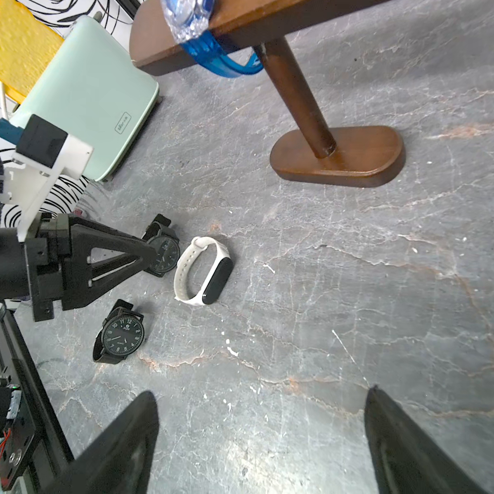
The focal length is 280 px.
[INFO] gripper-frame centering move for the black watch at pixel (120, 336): 6 inches left / 5 inches down
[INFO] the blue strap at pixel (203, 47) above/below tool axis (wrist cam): 4 inches up
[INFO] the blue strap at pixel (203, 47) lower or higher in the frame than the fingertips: higher
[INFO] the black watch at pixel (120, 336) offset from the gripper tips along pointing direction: 6 inches
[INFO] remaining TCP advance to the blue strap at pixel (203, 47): 5 inches
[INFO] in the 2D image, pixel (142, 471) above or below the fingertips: below
